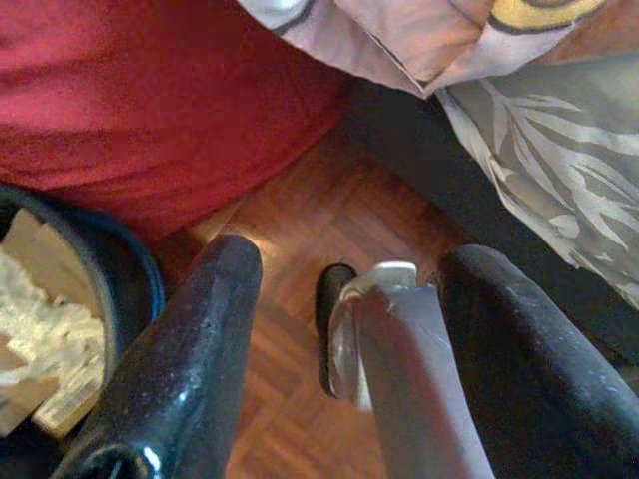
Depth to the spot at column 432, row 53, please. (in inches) 9.3 in
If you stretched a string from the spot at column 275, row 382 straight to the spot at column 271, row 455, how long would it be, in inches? 4.4 in
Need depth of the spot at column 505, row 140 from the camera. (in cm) 34.3 cm
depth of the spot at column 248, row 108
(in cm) 38.7 cm
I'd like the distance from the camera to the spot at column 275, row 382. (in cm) 61.5 cm
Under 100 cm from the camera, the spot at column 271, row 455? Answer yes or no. yes
